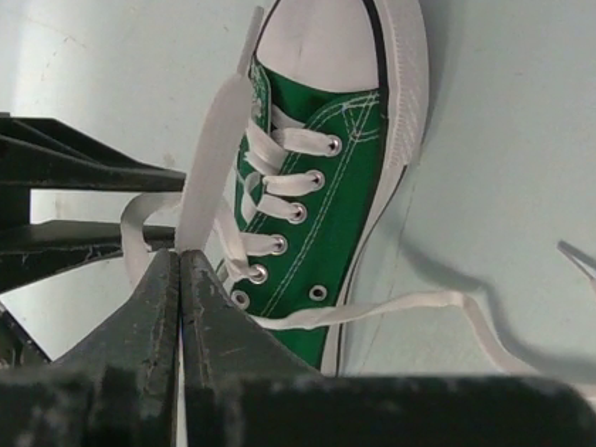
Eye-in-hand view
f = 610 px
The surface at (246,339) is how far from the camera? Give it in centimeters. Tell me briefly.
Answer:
Measured from the camera, the surface at (246,339) is 9.0 centimeters away.
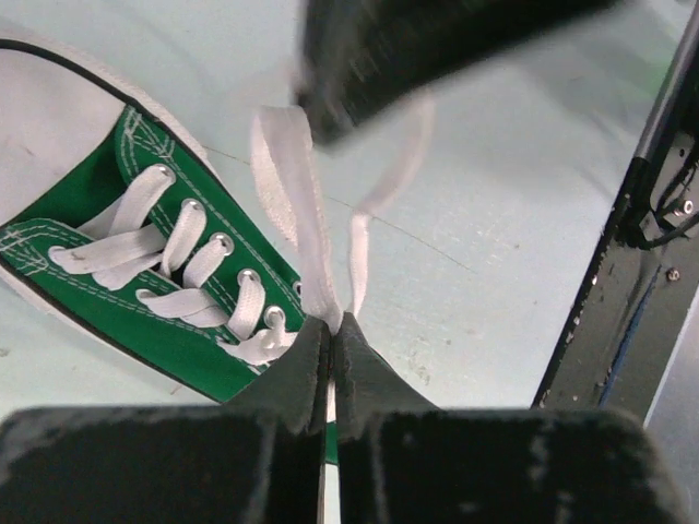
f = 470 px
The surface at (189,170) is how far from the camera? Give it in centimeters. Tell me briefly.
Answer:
Measured from the camera, the surface at (189,170) is 18.8 centimeters away.
